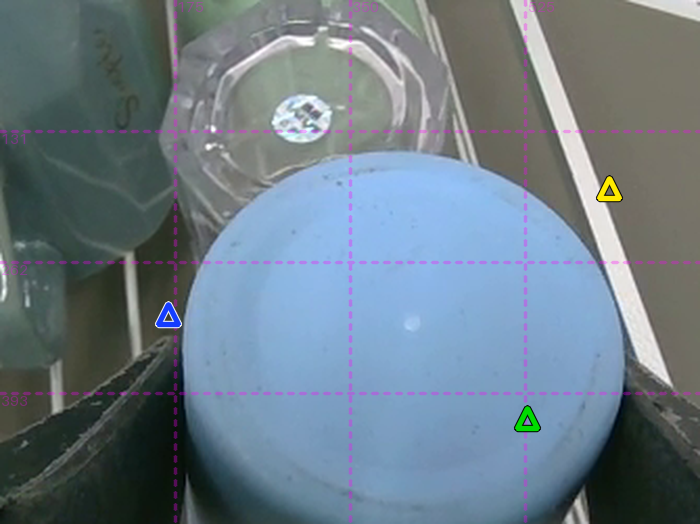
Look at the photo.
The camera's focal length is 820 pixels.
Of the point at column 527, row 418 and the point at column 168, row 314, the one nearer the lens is the point at column 527, row 418.
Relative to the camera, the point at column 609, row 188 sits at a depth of 33.6 centimeters.
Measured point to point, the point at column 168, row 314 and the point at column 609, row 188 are 18.4 centimeters apart.
